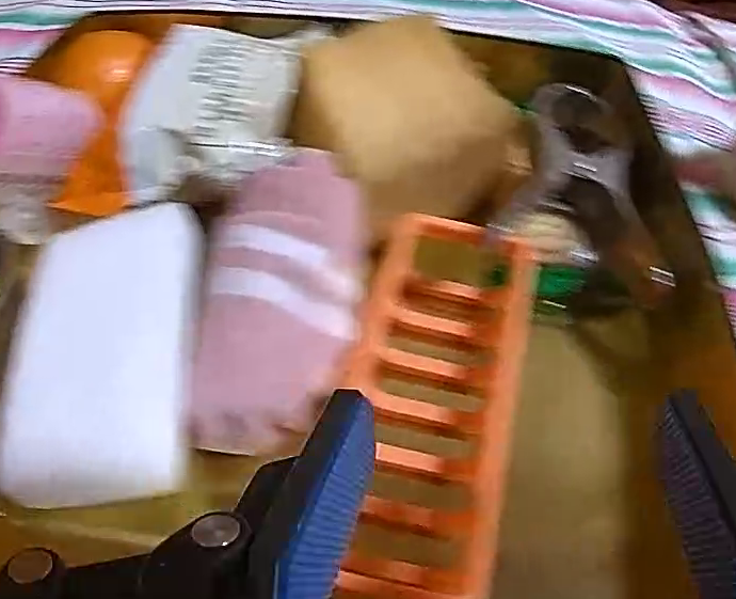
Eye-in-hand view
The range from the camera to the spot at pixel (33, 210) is 23 cm.
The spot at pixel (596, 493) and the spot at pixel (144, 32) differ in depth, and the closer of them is the spot at pixel (596, 493).
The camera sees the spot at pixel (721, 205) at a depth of 28 cm.
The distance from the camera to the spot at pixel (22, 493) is 17 cm.
